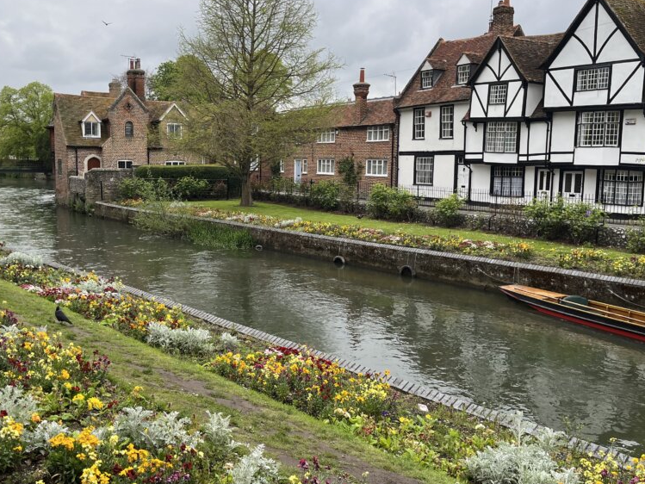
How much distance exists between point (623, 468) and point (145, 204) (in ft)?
107

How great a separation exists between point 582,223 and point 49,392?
2196cm

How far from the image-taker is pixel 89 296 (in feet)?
47.8

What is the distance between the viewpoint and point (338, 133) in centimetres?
4670

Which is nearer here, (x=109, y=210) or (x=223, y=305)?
(x=223, y=305)

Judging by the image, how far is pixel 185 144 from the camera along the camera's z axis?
3842cm

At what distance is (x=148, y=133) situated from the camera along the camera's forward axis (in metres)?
55.5

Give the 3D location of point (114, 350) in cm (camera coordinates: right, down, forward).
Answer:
(-368, 191, 1068)

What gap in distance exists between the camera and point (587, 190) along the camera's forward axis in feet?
105

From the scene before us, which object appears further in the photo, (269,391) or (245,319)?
(245,319)

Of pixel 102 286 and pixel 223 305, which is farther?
pixel 223 305

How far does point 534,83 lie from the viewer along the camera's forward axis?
34001 millimetres

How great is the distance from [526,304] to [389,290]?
4.77 meters

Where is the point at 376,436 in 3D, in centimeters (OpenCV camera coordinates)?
(75, 272, 876)

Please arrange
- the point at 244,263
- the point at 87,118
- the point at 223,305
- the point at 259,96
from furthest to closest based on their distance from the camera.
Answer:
the point at 87,118, the point at 259,96, the point at 244,263, the point at 223,305

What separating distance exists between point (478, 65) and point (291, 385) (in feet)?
103

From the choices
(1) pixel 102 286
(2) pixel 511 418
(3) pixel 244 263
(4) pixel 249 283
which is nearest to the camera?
(2) pixel 511 418

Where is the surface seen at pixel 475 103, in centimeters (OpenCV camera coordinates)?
(882, -801, 3630)

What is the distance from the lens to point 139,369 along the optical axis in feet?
31.8

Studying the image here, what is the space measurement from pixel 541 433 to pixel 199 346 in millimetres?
6210

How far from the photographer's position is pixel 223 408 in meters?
8.39

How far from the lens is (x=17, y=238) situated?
31969 mm

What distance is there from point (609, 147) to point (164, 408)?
93.7ft
